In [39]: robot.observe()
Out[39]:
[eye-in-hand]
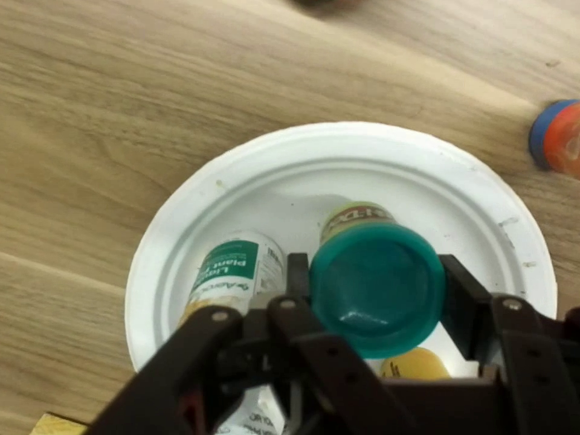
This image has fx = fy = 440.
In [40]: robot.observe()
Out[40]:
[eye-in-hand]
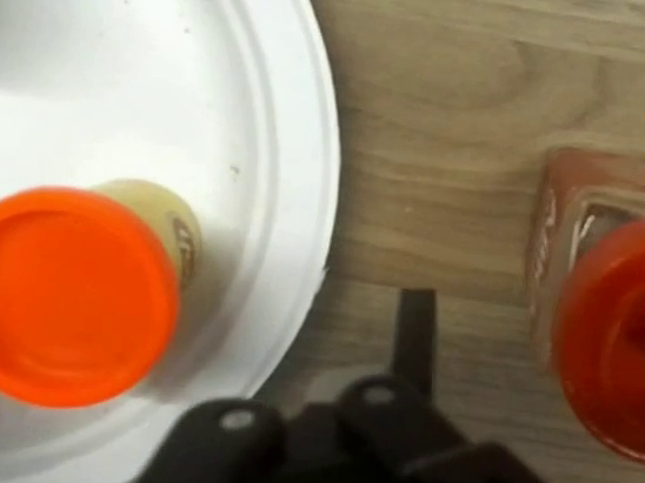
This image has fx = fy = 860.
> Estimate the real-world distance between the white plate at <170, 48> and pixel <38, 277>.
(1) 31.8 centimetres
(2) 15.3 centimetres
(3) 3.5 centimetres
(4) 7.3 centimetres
(4)
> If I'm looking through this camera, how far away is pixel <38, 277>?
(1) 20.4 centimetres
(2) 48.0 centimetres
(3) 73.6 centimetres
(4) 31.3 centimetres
(1)
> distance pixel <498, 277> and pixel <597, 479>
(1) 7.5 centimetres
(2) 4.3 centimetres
(1)
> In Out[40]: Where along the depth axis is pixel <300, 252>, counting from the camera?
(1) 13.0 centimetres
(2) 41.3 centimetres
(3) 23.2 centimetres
(3)
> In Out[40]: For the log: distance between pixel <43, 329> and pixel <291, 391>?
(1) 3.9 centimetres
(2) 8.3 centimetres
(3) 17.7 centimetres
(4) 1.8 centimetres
(2)
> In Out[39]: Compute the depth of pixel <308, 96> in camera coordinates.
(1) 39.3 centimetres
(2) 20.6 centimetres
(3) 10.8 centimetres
(2)
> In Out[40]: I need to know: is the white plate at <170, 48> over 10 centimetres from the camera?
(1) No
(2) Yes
(2)
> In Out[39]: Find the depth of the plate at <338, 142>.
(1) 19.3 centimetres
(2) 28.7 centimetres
(1)
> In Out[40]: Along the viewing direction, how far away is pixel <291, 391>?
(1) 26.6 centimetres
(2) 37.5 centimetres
(1)
